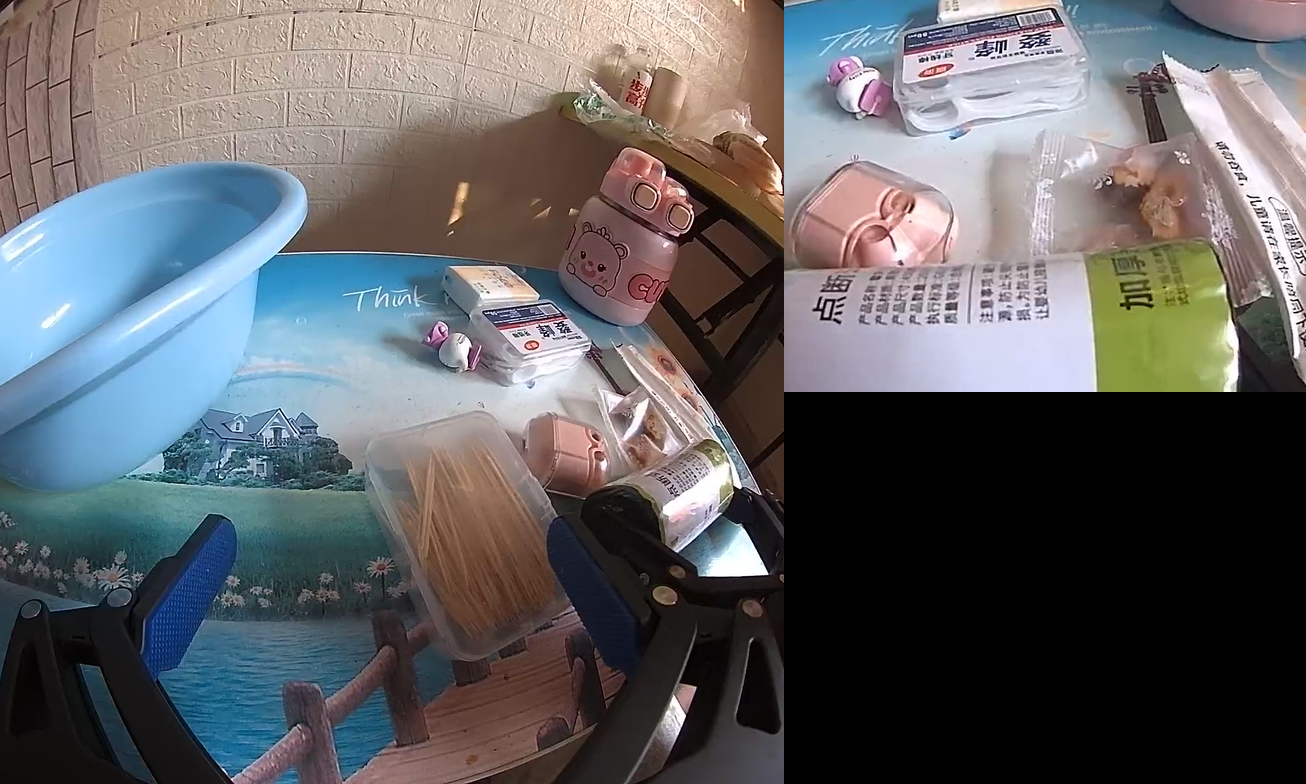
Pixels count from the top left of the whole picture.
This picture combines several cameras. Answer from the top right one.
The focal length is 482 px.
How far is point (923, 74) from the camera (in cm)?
18.3
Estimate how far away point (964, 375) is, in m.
0.076
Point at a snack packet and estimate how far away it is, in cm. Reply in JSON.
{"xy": [1128, 196], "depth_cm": 15.1}
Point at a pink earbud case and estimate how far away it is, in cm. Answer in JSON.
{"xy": [873, 227], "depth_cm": 12.6}
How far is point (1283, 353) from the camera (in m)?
0.106
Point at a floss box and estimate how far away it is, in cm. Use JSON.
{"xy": [995, 78], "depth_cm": 18.2}
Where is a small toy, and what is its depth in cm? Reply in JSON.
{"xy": [857, 86], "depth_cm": 20.2}
